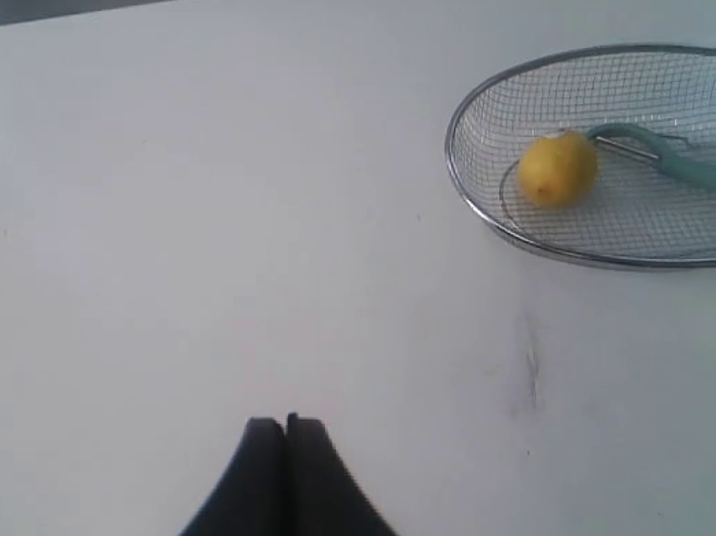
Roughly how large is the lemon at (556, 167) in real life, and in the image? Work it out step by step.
Actual span ≈ 5.2 cm
Endpoints: (550, 138), (565, 205)
Span in pixels = √((565 − 550)² + (205 − 138)²) = 69 px
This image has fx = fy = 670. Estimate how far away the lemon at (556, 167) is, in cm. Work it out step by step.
Depth = focal length × actual span / span in pixels = 670 × 5.2 / 69 = 50.5 cm
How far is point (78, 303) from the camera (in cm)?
56.3
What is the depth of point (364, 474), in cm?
47.0
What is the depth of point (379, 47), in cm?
68.6
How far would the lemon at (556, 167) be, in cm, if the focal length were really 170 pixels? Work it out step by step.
Depth = focal length × actual span / span in pixels = 170 × 5.2 / 69 = 12.8 cm
